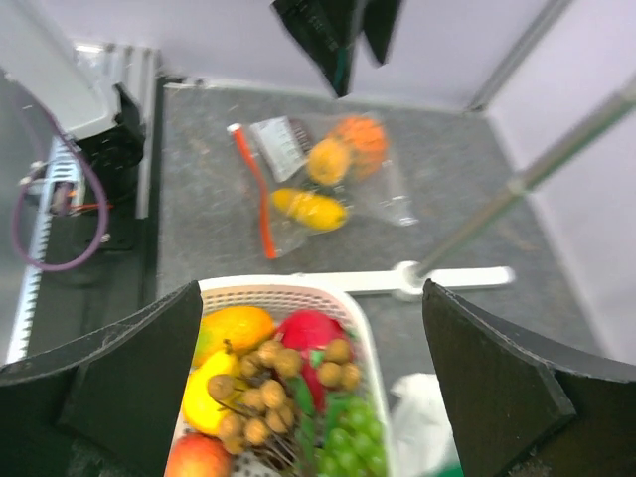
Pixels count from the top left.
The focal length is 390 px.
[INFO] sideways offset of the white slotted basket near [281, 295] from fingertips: left by 0.038 m
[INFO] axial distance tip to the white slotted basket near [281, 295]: 0.172 m
